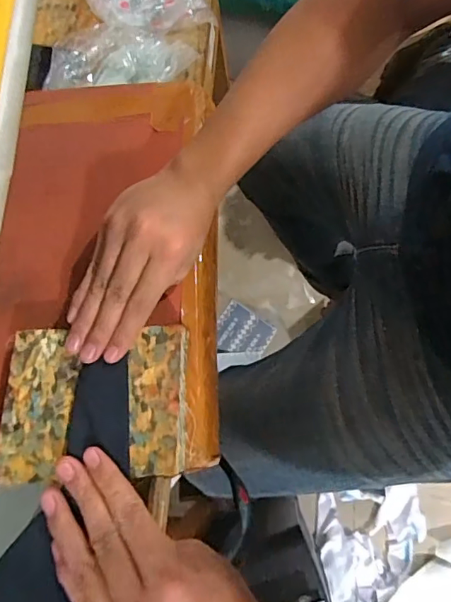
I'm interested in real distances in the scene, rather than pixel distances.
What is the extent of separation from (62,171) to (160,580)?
0.353 metres

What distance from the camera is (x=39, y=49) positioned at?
2.122 feet

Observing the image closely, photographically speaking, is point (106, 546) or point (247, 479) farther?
point (247, 479)

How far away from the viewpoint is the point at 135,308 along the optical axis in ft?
1.231

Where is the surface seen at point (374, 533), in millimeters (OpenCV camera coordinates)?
(334, 484, 1157)

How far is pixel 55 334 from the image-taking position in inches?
16.19

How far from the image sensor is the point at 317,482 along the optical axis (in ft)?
1.861

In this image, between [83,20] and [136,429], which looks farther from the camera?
[83,20]

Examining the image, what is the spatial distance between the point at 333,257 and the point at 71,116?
54.0cm

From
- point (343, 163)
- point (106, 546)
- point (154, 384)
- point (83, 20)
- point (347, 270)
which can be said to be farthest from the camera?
point (347, 270)

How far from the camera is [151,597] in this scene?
0.334 metres

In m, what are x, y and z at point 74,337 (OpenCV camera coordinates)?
(-0.118, 0.022, 0.394)

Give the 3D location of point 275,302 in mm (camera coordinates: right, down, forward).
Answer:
(140, -13, 1301)

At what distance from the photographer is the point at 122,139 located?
47.2 centimetres

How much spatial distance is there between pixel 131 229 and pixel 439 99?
38.34 inches

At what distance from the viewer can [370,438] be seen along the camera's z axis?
0.517m

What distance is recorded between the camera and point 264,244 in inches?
52.29

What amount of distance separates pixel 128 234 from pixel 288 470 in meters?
0.340

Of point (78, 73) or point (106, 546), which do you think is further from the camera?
point (78, 73)

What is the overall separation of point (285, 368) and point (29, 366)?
0.285 m

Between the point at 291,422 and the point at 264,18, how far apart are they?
3.277 ft

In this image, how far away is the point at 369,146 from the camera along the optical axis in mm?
547

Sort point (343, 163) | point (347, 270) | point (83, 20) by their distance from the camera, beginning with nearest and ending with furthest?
point (343, 163) < point (83, 20) < point (347, 270)
